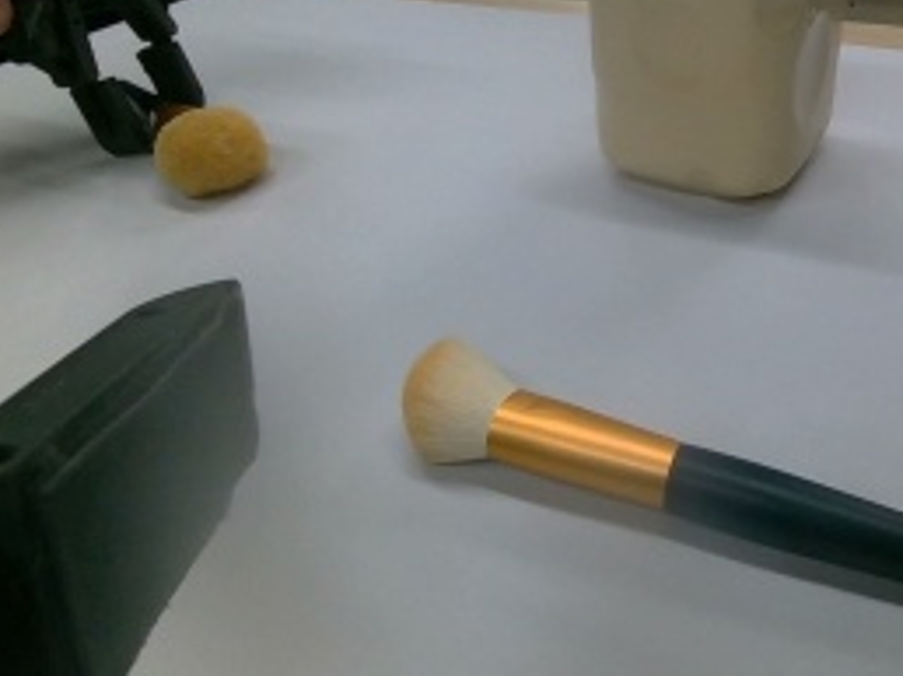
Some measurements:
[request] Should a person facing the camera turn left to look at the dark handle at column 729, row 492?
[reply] Yes.
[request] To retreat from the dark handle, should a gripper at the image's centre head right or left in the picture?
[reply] Left.
